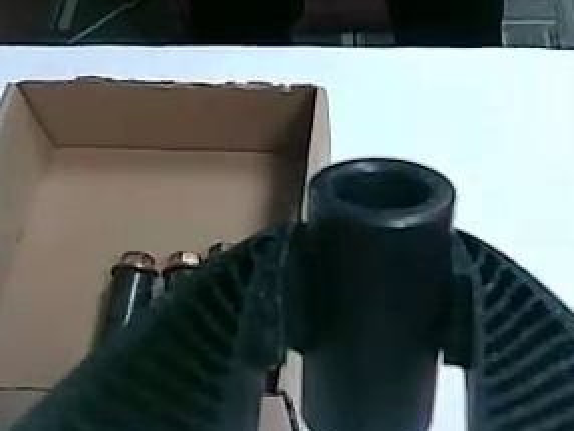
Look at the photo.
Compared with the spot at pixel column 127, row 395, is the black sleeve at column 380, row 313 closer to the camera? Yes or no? no
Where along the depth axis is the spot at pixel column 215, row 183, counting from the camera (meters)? 0.459 m
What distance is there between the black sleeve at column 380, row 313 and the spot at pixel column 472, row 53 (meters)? 0.374 m
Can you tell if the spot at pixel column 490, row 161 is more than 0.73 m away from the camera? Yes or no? no
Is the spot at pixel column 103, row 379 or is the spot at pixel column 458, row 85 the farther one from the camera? the spot at pixel column 458, row 85
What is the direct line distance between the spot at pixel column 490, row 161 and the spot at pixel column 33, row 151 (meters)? 0.226 m
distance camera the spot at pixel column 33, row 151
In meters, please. 0.463 m
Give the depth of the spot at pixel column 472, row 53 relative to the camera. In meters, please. 0.487 m
